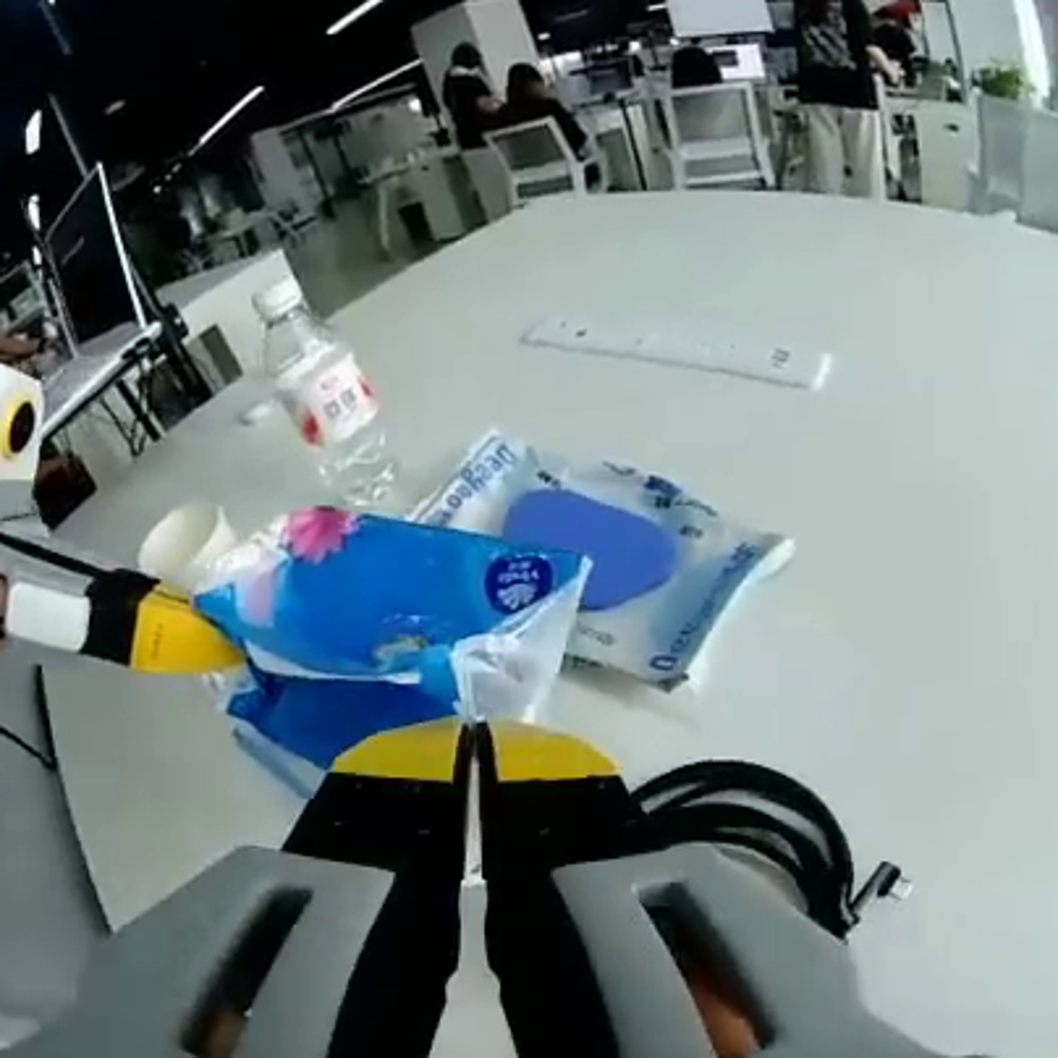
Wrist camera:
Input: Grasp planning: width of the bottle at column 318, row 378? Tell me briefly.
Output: Side to side, the width of the bottle at column 318, row 378 is about 5.3 centimeters.
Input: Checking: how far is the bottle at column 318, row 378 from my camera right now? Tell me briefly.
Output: In camera coordinates, the bottle at column 318, row 378 has a depth of 34.7 centimeters.
